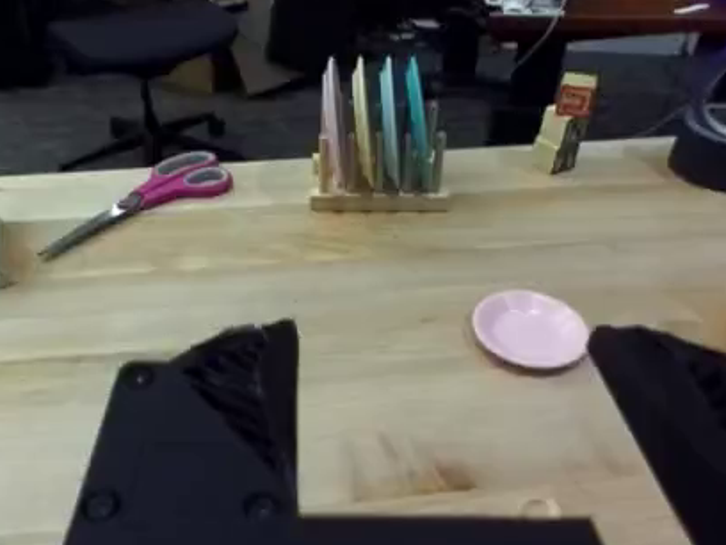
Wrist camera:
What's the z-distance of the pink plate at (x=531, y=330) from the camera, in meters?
0.48 m
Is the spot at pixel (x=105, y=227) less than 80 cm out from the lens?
yes
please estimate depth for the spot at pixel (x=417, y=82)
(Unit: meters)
0.55 m
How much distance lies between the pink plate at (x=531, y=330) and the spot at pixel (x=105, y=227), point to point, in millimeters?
371 mm
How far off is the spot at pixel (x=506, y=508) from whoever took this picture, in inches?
15 in
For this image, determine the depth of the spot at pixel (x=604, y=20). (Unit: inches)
55 in
